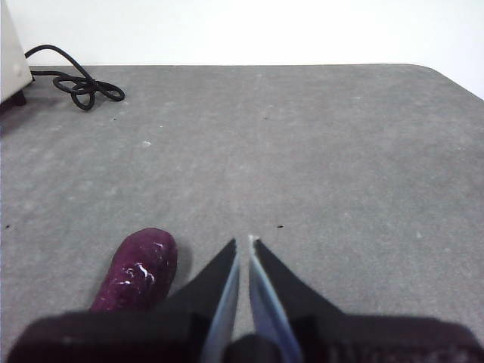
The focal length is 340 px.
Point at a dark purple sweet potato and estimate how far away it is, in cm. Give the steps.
Location: (138, 279)
Endpoints: (111, 263), (169, 289)
Size in pixels = √((169 - 111)² + (289 - 263)²) = 64 px
Real size ≈ 4.3 cm
Distance from the camera = focal length × real size / size in pixels = 340 × 4.3 / 64 = 22.8 cm
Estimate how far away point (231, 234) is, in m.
0.311
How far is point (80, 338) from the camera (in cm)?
5.1
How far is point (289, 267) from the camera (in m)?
0.278
